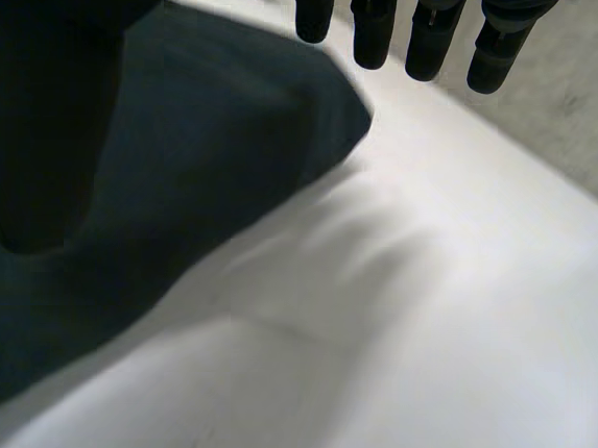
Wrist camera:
### What depth would a depth sensor at the camera report for the surface at [255, 11]?
[A] 49.6 cm
[B] 27.4 cm
A

### What depth would a depth sensor at the camera report for the surface at [493, 333]?
[A] 13.8 cm
[B] 22.4 cm
B

### What depth would a depth sensor at the camera report for the surface at [250, 379]?
[A] 22.5 cm
[B] 14.9 cm
B

### What depth would a depth sensor at the camera report for the surface at [265, 396]?
[A] 9.6 cm
[B] 14.7 cm
[C] 6.3 cm
[D] 4.1 cm
B

